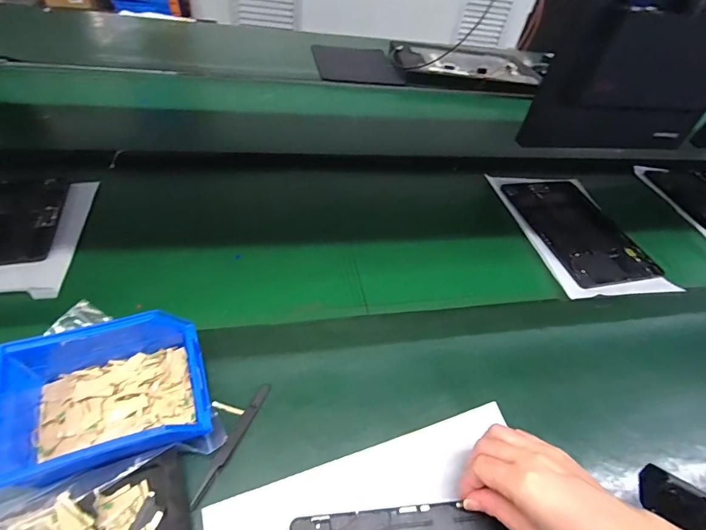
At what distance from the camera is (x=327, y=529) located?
11.52 inches

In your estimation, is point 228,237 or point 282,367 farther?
point 228,237

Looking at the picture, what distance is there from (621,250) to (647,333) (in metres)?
0.176

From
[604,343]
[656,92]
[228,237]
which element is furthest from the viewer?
[656,92]

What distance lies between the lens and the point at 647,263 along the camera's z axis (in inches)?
22.93

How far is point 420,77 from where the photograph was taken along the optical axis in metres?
0.966

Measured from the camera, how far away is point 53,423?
1.030 feet

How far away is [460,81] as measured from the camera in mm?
958

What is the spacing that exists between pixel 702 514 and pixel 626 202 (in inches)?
22.64

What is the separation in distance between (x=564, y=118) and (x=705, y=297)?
0.351 metres

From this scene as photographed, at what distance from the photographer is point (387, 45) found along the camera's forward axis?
1.169 m

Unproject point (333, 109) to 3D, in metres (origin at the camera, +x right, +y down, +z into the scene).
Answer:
(-0.045, -0.365, 0.881)

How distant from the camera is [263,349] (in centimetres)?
40.2

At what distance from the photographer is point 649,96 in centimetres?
64.4

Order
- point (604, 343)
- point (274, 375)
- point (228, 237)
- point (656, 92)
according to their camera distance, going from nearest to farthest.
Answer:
point (274, 375) → point (604, 343) → point (228, 237) → point (656, 92)

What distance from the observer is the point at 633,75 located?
602mm

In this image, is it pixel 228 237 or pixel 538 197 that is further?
pixel 538 197

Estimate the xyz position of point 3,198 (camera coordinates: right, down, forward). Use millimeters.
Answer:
(-475, -90, 509)

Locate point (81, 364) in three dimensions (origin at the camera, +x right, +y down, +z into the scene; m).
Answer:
(-0.251, 0.093, 0.347)

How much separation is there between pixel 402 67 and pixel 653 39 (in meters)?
0.555

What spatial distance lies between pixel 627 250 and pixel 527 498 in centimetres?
49.8

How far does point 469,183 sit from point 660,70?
33.8cm

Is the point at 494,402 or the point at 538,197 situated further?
the point at 538,197
